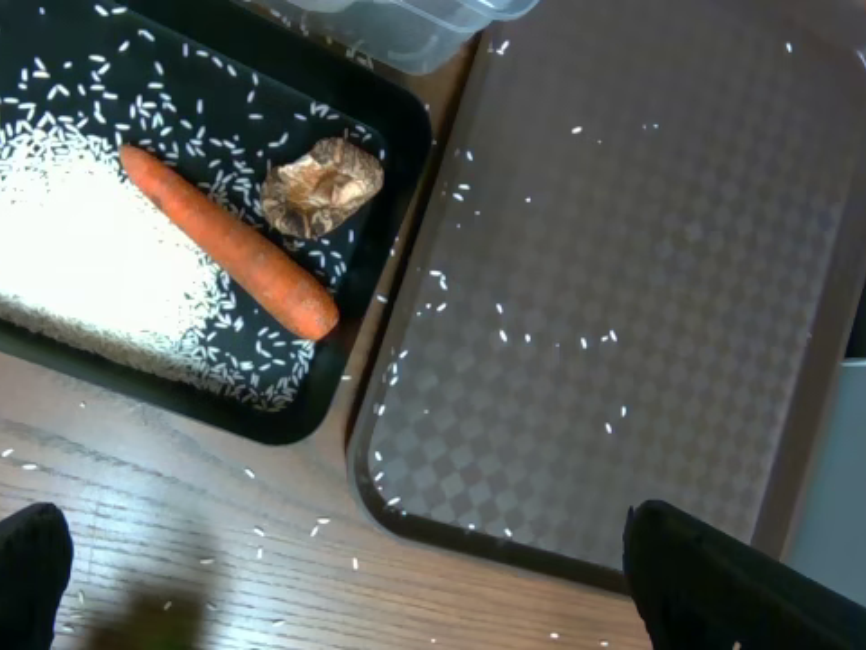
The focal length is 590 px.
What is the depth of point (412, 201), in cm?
33.0
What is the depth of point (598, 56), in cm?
35.2
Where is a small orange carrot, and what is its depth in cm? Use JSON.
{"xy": [278, 282], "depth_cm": 28.8}
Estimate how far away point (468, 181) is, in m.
0.335
